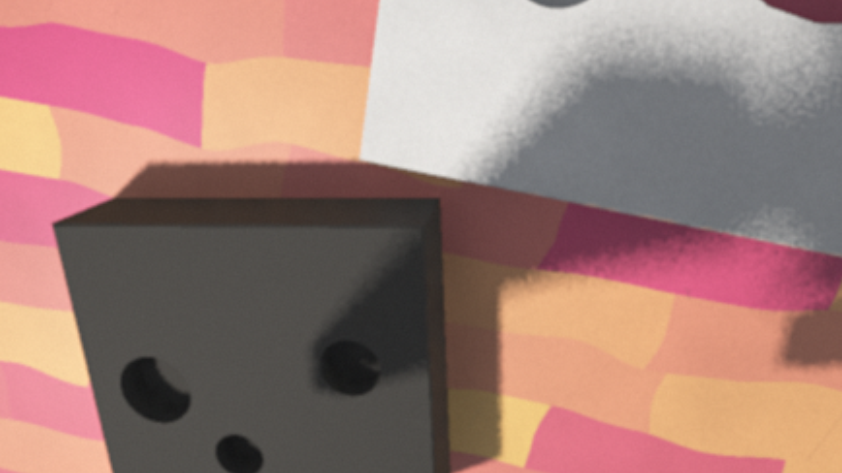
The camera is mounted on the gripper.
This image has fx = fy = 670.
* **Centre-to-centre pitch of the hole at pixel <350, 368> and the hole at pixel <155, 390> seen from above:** 4.0 centimetres
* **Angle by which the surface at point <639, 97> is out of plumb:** 90°
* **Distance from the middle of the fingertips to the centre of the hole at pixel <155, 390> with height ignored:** 5.9 centimetres
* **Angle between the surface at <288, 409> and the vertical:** 90°
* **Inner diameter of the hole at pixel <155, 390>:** 1.5 centimetres
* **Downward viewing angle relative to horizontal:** 70°
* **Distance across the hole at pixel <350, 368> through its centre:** 1.2 centimetres
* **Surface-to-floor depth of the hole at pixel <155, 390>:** 0.7 centimetres
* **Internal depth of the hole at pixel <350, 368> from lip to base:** 0.6 centimetres
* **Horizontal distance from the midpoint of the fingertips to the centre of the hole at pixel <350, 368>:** 2.2 centimetres
